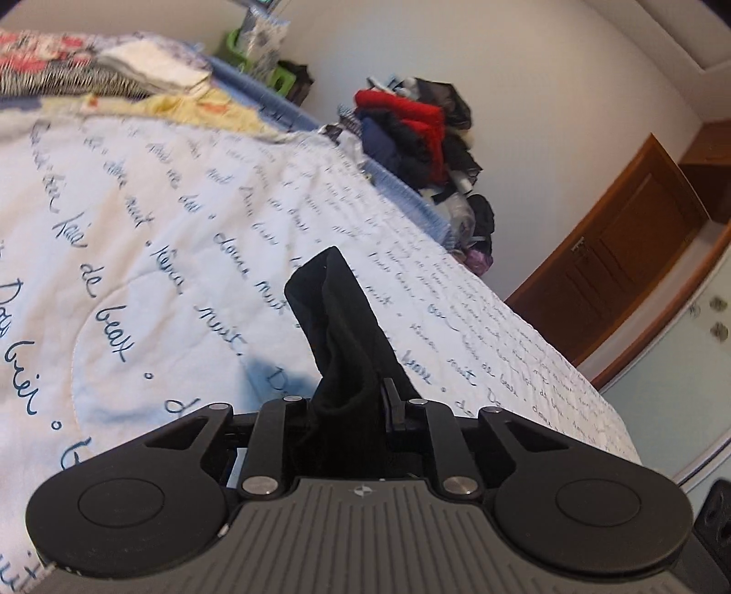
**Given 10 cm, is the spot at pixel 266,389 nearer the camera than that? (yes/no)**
no

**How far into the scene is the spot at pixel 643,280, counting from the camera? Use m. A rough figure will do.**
2.07

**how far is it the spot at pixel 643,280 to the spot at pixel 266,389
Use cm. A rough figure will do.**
302

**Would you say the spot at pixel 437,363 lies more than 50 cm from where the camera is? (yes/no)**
no

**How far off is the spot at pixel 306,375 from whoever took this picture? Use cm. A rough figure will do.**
25

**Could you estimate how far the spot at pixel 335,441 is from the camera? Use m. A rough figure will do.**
0.11

